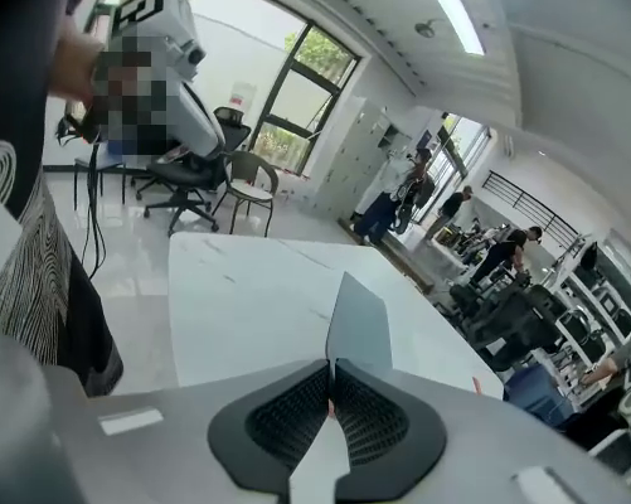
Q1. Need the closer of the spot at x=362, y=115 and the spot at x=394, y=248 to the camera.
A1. the spot at x=362, y=115

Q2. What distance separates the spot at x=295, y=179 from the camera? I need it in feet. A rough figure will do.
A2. 9 ft

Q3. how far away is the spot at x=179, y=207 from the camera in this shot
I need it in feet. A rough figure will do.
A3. 5 ft

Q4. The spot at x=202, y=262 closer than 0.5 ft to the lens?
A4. no

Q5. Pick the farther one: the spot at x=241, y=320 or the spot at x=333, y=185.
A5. the spot at x=333, y=185

